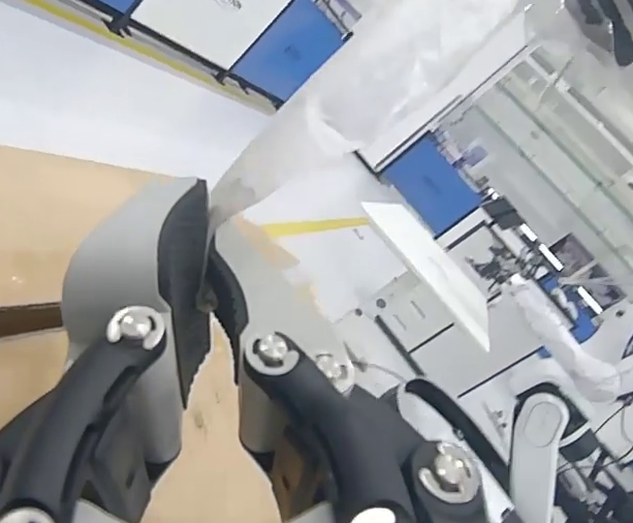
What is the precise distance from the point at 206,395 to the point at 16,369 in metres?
0.107

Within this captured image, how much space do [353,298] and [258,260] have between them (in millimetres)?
3193

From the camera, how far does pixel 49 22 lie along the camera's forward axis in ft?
7.298

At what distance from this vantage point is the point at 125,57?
110.51 inches

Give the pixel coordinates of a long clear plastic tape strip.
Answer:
[411, 14]

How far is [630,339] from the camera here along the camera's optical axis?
1742mm

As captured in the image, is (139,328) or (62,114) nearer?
(139,328)

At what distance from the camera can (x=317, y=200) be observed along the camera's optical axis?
417.9 centimetres

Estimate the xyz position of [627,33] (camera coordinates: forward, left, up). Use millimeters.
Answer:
(276, -160, 118)

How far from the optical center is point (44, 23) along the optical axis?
7.129ft

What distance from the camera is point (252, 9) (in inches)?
145.55

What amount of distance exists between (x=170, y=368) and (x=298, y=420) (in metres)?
0.026

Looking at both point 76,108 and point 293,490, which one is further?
point 76,108

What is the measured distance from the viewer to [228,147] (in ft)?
10.897

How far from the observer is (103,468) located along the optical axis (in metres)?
0.073

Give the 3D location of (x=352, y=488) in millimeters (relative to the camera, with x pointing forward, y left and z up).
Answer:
(70, -4, -30)

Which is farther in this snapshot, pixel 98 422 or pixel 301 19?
pixel 301 19

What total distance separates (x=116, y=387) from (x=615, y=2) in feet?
1.030
